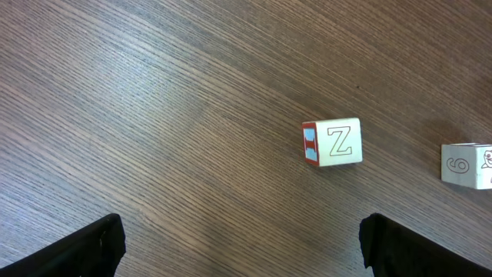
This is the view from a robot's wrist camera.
To grasp the pale cube at pixel 332,135, the jaws have to slide right.
The remaining forward travel before the fingers are even with the pale cube at pixel 332,135 is 7.7 centimeters.
